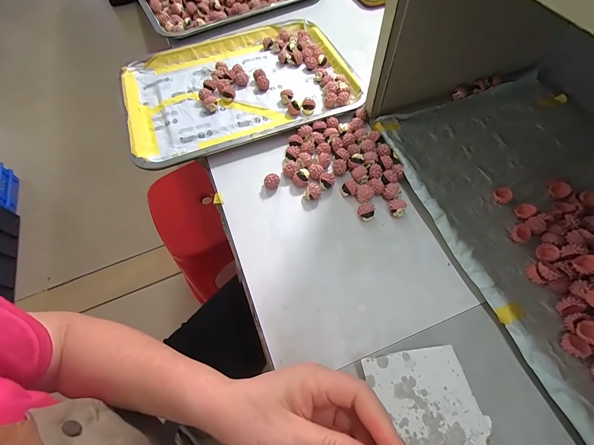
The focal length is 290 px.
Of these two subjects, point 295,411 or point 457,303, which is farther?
point 457,303

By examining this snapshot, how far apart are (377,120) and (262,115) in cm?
17.0

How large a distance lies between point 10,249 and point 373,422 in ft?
6.492

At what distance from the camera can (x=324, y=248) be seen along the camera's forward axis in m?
0.330

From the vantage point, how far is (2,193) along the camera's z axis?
1596 mm

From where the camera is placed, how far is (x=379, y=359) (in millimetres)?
255

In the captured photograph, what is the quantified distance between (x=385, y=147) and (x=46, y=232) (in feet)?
6.628

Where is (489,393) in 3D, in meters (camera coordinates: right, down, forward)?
(0.170, 0.152, 0.254)

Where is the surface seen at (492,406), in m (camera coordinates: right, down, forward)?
(0.170, 0.160, 0.249)

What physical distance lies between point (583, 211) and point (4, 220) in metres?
2.096

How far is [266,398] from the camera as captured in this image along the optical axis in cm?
20.7

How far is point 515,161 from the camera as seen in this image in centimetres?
37.4

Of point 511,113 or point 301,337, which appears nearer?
point 301,337

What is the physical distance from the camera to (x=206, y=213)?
762 millimetres

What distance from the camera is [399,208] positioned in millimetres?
334

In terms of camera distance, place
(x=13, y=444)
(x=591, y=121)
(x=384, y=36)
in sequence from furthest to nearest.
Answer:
(x=591, y=121)
(x=384, y=36)
(x=13, y=444)

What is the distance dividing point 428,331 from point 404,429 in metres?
0.089

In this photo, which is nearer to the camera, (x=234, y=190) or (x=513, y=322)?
(x=513, y=322)

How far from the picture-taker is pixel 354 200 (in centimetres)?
36.0

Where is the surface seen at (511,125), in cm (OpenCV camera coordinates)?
(30.2, -13.7, 40.4)

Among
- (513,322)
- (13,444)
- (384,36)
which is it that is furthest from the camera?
(384,36)

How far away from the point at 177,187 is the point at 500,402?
0.778 metres

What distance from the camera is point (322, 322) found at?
0.291 meters
